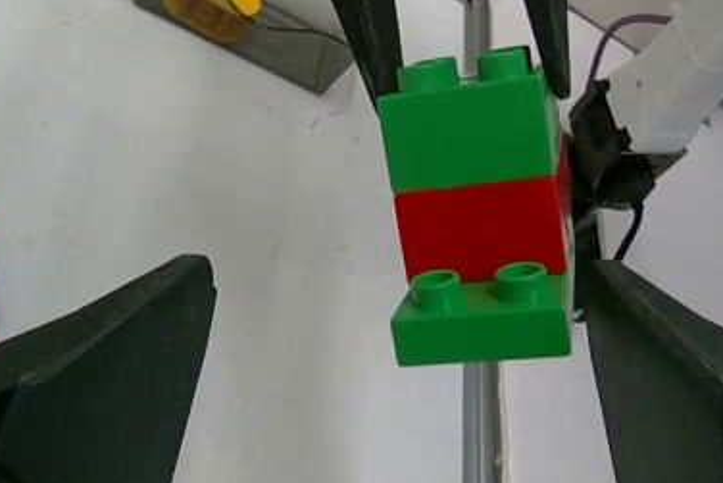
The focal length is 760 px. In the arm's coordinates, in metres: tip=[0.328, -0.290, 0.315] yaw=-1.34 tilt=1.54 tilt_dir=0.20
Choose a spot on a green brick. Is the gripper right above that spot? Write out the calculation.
Green brick: pixel (450, 129)
Spot straight below the gripper: (394, 275)
Gap right in the image ≈ -0.004 m
Gap up in the image ≈ 0.018 m
Image right, in the arm's axes = (cos(yaw), sin(yaw)) = (cos(-1.34), sin(-1.34)) = (0.229, -0.973)
Image up, in the arm's axes = (-sin(yaw), cos(yaw)) = (0.973, 0.229)
Move = gap right × image right + gap up × image up = -0.004 × (0.229, -0.973) + 0.018 × (0.973, 0.229) = (0.017, 0.008) m
Goal = tip + move = (0.328, -0.290) + (0.017, 0.008) = (0.345, -0.282) m
Length of the move = √(0.017² + 0.008²) = 0.019 m
Lined up (within 0.02 m)? 0.019 < 0.02, so yes
